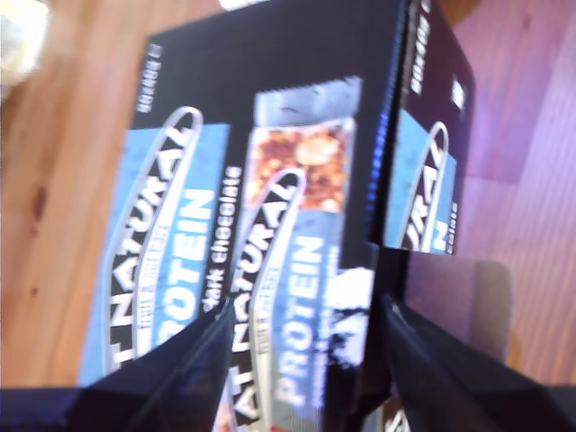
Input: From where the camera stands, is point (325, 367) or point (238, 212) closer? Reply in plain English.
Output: Point (325, 367) is closer to the camera.
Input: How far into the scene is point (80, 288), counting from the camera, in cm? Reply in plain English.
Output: Looks like 37.1 centimetres.
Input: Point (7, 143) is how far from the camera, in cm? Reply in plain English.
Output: Maybe 50.1 centimetres.
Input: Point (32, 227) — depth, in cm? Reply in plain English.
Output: 43.6 centimetres.
